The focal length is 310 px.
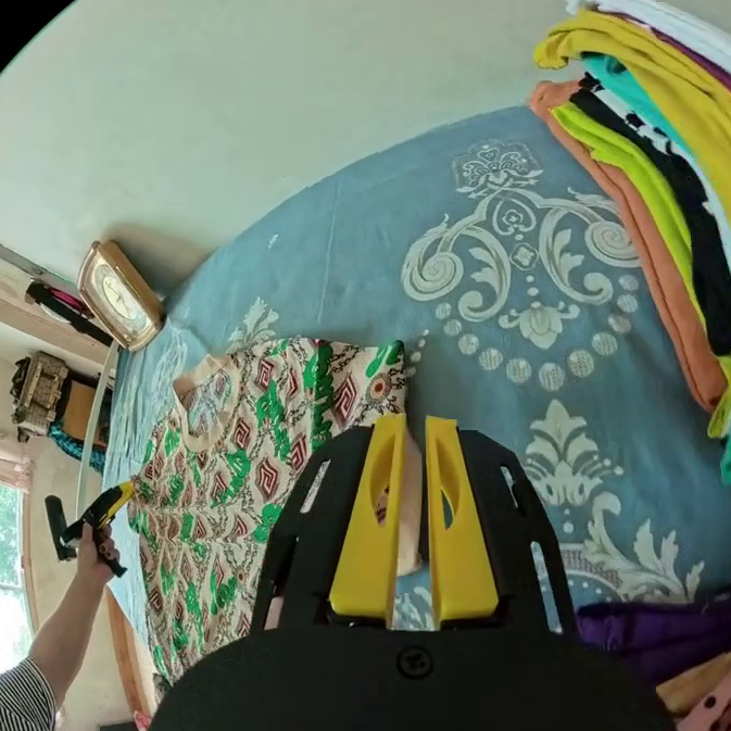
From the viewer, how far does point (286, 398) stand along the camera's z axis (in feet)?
0.96

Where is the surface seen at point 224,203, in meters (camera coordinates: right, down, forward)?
(-0.285, -0.327, 0.549)

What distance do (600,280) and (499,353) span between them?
0.09 meters

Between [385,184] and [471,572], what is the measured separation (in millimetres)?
405

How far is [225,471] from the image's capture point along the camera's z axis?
31.5 cm

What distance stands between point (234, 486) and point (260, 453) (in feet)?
0.18

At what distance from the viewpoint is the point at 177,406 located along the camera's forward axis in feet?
1.49

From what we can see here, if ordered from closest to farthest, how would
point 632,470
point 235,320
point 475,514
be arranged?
point 475,514 < point 632,470 < point 235,320

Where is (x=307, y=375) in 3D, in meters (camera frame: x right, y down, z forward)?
(-0.052, 0.008, 0.274)

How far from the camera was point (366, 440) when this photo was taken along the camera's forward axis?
0.10 meters

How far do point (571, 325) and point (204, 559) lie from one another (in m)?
0.42

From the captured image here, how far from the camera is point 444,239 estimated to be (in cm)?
25.9

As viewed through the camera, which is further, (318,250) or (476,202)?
(318,250)

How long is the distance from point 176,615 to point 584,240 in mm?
625

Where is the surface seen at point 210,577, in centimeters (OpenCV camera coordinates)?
(-18.9, 22.4, 26.9)

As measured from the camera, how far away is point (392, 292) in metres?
0.27

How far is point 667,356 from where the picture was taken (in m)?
0.12

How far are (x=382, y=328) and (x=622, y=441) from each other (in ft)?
0.64

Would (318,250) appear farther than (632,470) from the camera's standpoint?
Yes

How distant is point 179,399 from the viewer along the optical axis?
1.479ft

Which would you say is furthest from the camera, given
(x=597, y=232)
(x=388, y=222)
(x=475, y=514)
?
(x=388, y=222)

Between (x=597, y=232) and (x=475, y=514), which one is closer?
(x=475, y=514)

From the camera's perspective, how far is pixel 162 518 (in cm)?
38.8
